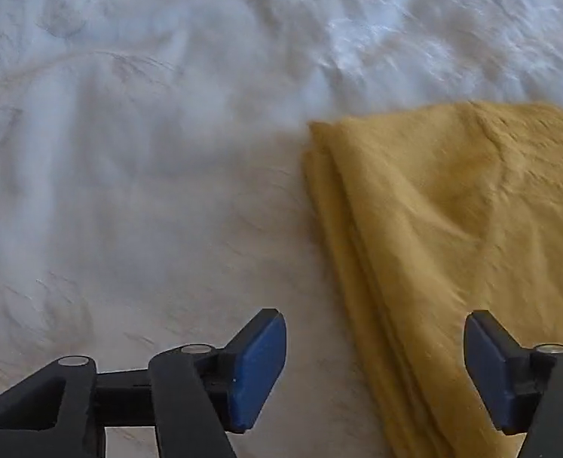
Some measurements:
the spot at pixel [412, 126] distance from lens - 245mm
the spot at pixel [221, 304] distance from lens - 221mm
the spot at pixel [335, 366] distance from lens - 208mm
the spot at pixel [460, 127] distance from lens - 247mm
